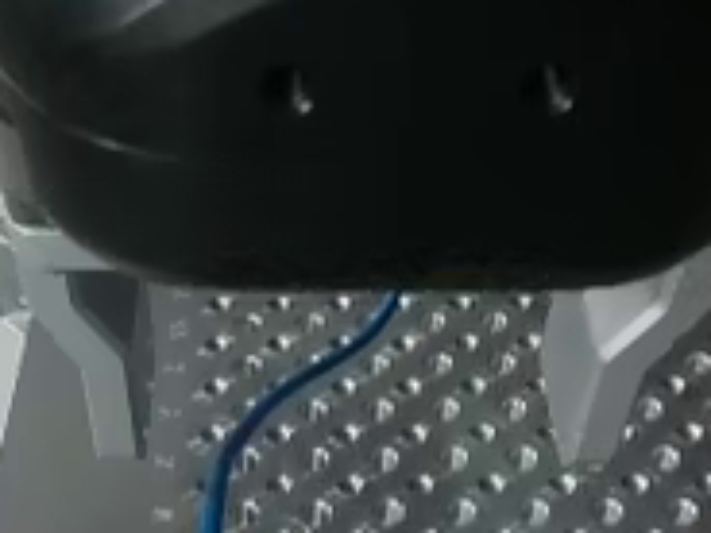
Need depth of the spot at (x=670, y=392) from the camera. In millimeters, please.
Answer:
364 millimeters, roughly.
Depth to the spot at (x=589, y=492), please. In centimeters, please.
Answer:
33.1 centimeters or so.
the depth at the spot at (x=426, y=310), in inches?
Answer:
I'd estimate 15.3 inches.
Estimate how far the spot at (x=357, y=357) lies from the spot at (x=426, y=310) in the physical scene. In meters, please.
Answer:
That's roughly 0.032 meters.
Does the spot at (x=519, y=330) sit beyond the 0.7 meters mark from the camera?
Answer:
no
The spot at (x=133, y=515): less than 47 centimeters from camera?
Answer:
yes
